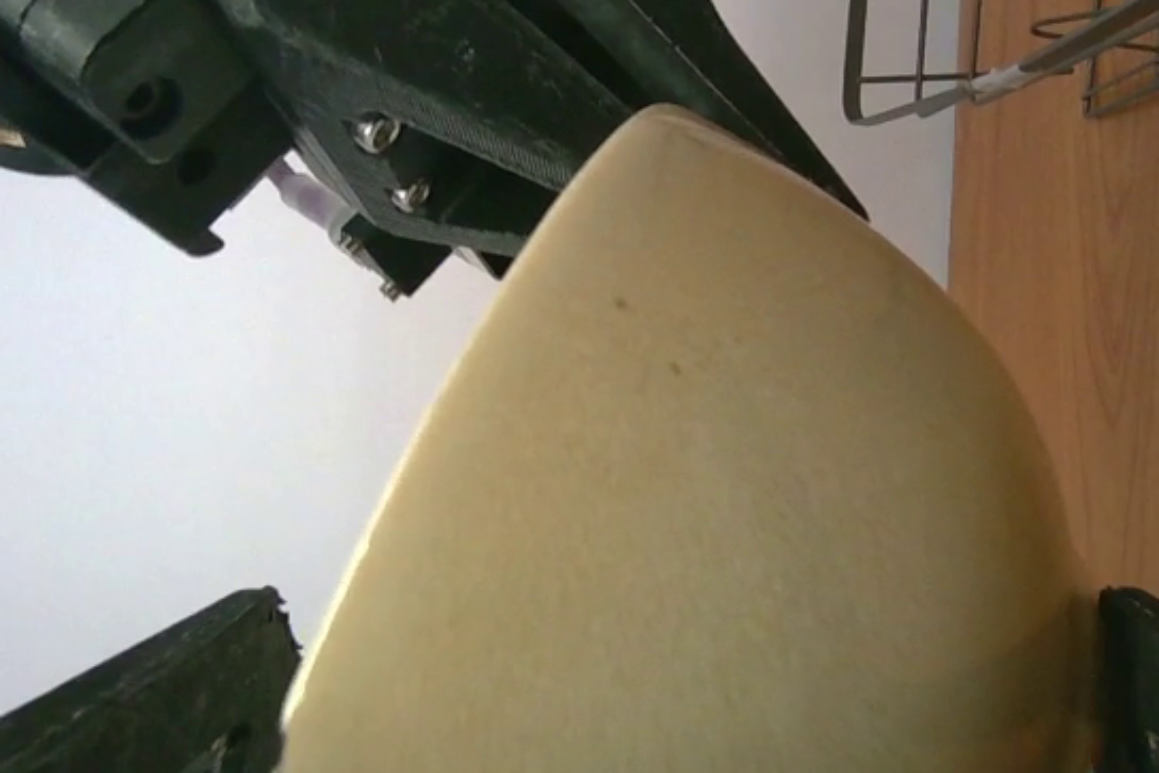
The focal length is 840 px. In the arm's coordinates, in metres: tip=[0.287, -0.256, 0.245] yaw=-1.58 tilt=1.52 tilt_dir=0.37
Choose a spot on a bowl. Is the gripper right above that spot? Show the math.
Bowl: pixel (725, 527)
Where the gripper would land: right of the picture
Gap right in the picture ≈ 0.035 m (measured in the arm's xy plane; from this camera angle, the point appears left of the landing spot)
Gap up in the picture ≈ -0.006 m
Picture right, in the arm's axes = (cos(yaw), sin(yaw)) = (cos(-1.58), sin(-1.58)) = (-0.009, -1.000)
Picture up, in the arm's axes = (-sin(yaw), cos(yaw)) = (1.000, -0.009)
Move = gap right * picture right + gap up * picture up = 0.035 * (-0.009, -1.000) + (-0.006) * (1.000, -0.009) = (-0.006, -0.035) m
New position = tip + move = (0.287, -0.256) + (-0.006, -0.035) = (0.281, -0.291) m
Length of the move = sqrt((-0.006)^2 + (-0.035)^2) = 0.036 m
Lined up (within 0.02 m)? 0.036 >= 0.02, so no
